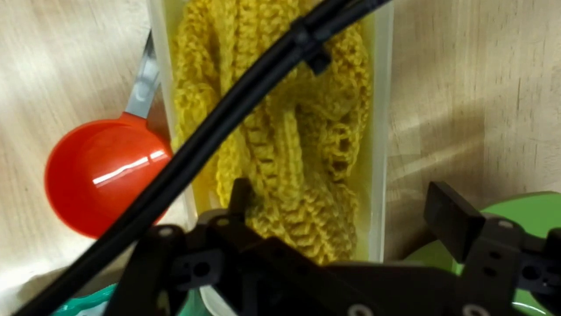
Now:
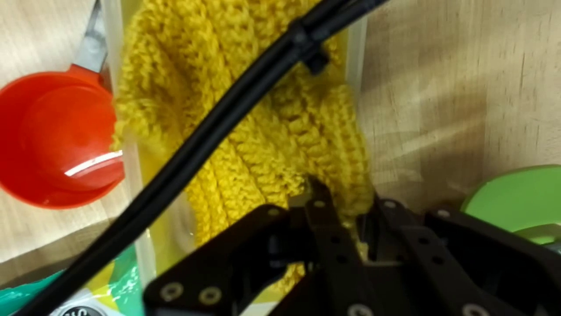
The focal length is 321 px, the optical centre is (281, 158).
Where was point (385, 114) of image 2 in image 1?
[386, 139]
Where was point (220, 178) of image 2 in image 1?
hidden
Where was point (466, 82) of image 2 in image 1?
[464, 107]
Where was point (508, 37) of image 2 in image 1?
[504, 63]
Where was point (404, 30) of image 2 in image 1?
[403, 62]
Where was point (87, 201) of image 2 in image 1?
hidden
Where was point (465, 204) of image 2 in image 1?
hidden
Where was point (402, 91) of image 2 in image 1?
[402, 117]
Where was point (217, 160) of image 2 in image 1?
hidden
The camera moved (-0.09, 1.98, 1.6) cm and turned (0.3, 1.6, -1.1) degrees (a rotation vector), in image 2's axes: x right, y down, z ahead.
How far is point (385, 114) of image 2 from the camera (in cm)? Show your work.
Match in image 1: (386, 139)
Lens distortion: small
Without the rotation = (386, 139) rotated by (-0.3, -1.6, 1.1) degrees = (376, 143)
Shift in y = 143 − 114 = 29 px
Pixels from centre = 143 − 158 = -15 px
Depth = (focal length × move down − pixels from centre × move ahead) / shift = (321 × 1.98 − (-15) × 1.6) / 29 = (635.58 − (-24)) / 29 = 659.58 / 29 = 22.7 cm
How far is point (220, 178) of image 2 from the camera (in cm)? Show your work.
Match in image 1: hidden, so can't triangulate
Depth ≈ 18.0 cm
